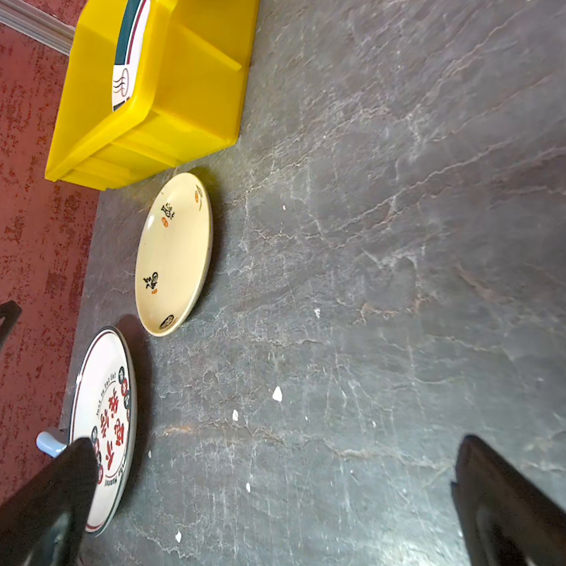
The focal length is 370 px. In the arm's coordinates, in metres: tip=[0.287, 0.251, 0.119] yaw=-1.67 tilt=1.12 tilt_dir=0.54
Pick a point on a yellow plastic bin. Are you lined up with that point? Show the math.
Yellow plastic bin: pixel (176, 120)
Going straight down, the gripper lands at: (457, 432)
Gap right in the image ≈ -0.152 m
Gap up in the image ≈ 0.207 m
Image right, in the arm's axes = (cos(yaw), sin(yaw)) = (cos(-1.67), sin(-1.67)) = (-0.099, -0.995)
Image up, in the arm's axes = (-sin(yaw), cos(yaw)) = (0.995, -0.099)
Move = gap right × image right + gap up × image up = -0.152 × (-0.099, -0.995) + 0.207 × (0.995, -0.099) = (0.221, 0.131) m
Goal = tip + move = (0.287, 0.251) + (0.221, 0.131) = (0.508, 0.382) m
Distance to move = √(0.221² + 0.131²) = 0.257 m
Lined up (within 0.02 m)? 0.257 ≥ 0.02, so no
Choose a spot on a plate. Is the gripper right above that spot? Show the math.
Plate: pixel (176, 231)
Going straight down, the gripper lands at: (457, 432)
Gap right in the image ≈ -0.263 m
Gap up in the image ≈ 0.167 m
Image right, in the arm's axes = (cos(yaw), sin(yaw)) = (cos(-1.67), sin(-1.67)) = (-0.099, -0.995)
Image up, in the arm's axes = (-sin(yaw), cos(yaw)) = (0.995, -0.099)
Move = gap right × image right + gap up × image up = -0.263 × (-0.099, -0.995) + 0.167 × (0.995, -0.099) = (0.192, 0.245) m
Goal = tip + move = (0.287, 0.251) + (0.192, 0.245) = (0.479, 0.496) m
Distance to move = √(0.192² + 0.245²) = 0.311 m
Lined up (within 0.02 m)? 0.311 ≥ 0.02, so no
